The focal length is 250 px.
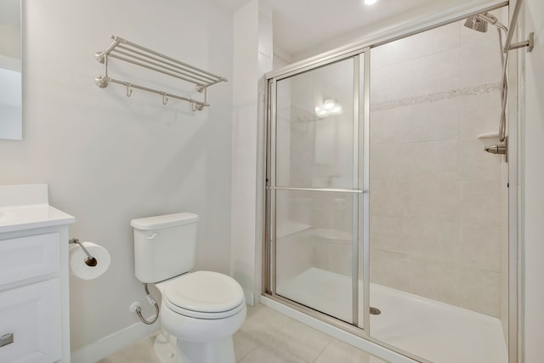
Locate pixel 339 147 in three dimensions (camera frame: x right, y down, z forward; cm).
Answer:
(44, -22, 164)

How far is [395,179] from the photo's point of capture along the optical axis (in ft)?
7.20

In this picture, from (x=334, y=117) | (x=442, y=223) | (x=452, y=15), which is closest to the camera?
(x=452, y=15)

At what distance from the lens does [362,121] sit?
1508mm

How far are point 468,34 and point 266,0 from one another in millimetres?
1536

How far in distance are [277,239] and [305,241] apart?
23cm

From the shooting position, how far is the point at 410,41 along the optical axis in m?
2.10

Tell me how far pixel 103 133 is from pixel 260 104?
110 cm

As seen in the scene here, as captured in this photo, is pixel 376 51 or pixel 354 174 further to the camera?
pixel 376 51

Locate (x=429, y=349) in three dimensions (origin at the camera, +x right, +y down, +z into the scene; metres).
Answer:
(0.95, 1.02, 1.51)

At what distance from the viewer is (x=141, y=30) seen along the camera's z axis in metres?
1.56

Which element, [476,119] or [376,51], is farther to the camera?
[376,51]

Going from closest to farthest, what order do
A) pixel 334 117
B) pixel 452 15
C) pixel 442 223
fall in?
pixel 452 15 → pixel 334 117 → pixel 442 223

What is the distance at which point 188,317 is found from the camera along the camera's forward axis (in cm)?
111

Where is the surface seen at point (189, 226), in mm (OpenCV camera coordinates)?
(-522, 287, 1592)

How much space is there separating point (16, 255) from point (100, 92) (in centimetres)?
97

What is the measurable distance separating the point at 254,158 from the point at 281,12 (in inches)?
49.3

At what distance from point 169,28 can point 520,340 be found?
8.10 feet

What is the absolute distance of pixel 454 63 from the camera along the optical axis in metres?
1.91

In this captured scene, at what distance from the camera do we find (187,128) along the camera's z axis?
1.79m

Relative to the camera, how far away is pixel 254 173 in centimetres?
199

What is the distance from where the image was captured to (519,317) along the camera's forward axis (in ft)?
3.27
